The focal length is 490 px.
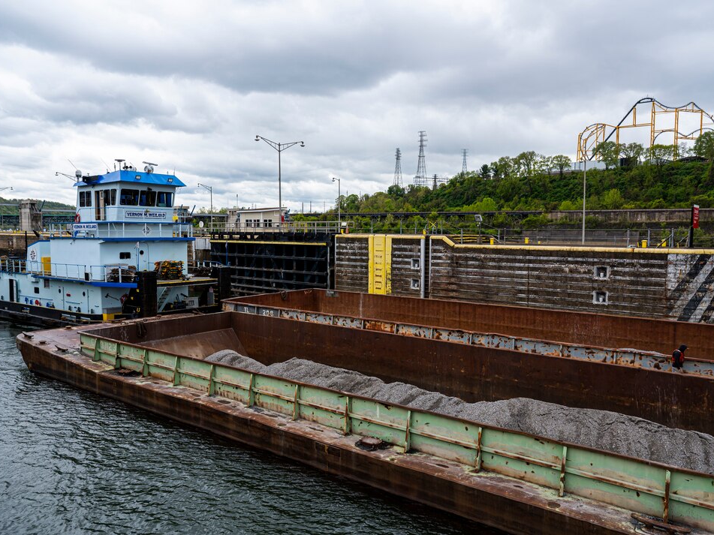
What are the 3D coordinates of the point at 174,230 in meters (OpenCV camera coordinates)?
(-8.94, -1.80, 23.99)

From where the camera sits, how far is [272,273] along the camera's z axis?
32.0 m

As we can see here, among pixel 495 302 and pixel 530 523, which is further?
pixel 495 302

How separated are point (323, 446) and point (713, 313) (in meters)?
16.3

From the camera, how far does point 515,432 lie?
8.02 m

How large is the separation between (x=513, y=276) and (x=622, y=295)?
4560 mm

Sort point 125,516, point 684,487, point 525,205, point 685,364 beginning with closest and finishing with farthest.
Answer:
point 684,487 < point 125,516 < point 685,364 < point 525,205

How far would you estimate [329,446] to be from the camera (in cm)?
963

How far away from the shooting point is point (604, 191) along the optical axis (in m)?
59.2

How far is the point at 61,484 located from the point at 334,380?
6336mm

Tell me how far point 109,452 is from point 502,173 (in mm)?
73498

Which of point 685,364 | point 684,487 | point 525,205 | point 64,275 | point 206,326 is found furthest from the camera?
point 525,205

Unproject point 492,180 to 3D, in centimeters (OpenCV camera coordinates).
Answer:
(2155, -1379, 7688)

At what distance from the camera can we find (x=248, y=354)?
18.4 m

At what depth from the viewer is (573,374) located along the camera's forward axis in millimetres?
11503

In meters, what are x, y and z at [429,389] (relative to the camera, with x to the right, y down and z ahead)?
(2.06, 3.50, 13.90)

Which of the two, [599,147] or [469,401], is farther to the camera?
[599,147]

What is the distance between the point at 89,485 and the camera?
390 inches

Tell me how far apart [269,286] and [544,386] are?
22761 millimetres

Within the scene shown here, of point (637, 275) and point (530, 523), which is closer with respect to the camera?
point (530, 523)

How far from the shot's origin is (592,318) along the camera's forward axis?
1568 centimetres

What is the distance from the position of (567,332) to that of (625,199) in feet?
150

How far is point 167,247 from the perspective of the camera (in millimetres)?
23591
